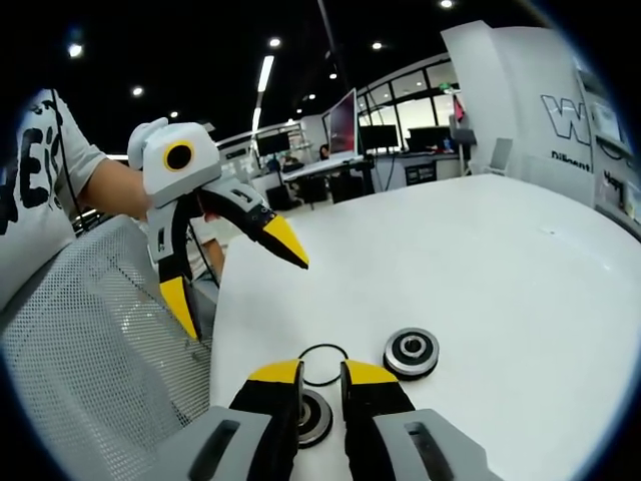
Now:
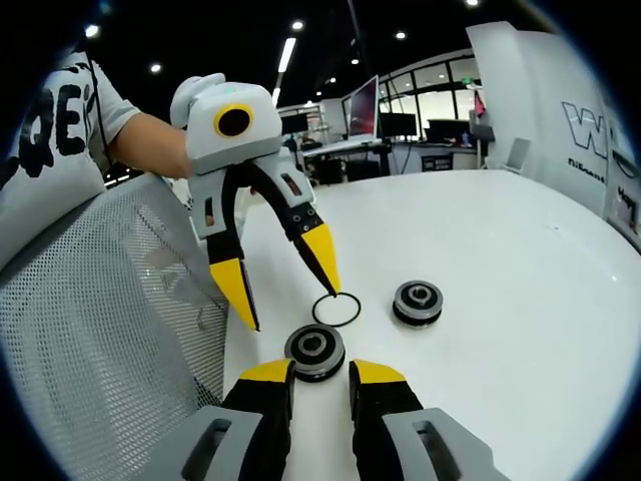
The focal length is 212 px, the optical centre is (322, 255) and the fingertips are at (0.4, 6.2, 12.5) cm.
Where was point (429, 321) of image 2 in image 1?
[425, 374]
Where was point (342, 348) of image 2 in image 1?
[327, 412]
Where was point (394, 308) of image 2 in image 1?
[385, 362]
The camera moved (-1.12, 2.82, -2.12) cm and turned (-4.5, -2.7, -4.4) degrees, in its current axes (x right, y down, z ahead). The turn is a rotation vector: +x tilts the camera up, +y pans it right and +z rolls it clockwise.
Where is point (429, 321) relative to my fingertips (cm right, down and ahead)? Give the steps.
In image 1: (425, 374)
Lens distortion: too large to triangulate
Depth ≈ 14.2 cm
Right of the camera ≈ 8.1 cm
Down from the camera ≈ 5.0 cm
Offset = (right, down, depth) - fingertips = (8.1, 5.0, 14.2) - (0.4, 6.2, 12.5) = (7.7, -1.2, 1.7) cm
Would the fingertips close on that exact spot? no
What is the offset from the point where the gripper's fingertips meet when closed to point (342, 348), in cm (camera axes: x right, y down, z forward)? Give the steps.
In image 1: (327, 412)
Lens distortion: too large to triangulate
Depth ≈ 13.3 cm
Right of the camera ≈ 1.3 cm
Down from the camera ≈ 6.2 cm
Offset = (right, down, depth) - fingertips = (1.3, 6.2, 13.3) - (0.4, 6.2, 12.5) = (0.9, 0.0, 0.8) cm
Would the fingertips close on that exact spot? maybe
